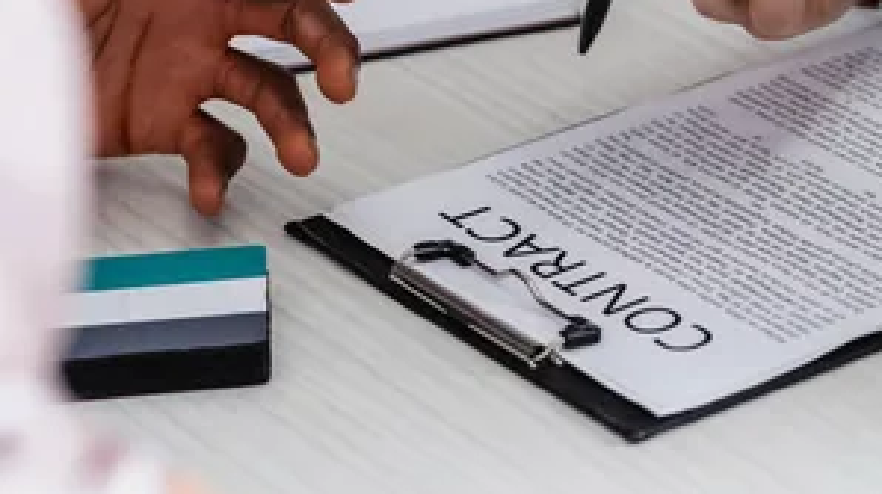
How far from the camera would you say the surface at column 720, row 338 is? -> Roughly 7 feet
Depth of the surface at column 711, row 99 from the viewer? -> Roughly 8 feet
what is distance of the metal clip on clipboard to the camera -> Roughly 7 feet
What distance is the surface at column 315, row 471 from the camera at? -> Roughly 7 feet
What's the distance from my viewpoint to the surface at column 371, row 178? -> Roughly 8 feet
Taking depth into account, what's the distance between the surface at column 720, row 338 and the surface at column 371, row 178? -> Roughly 1 foot
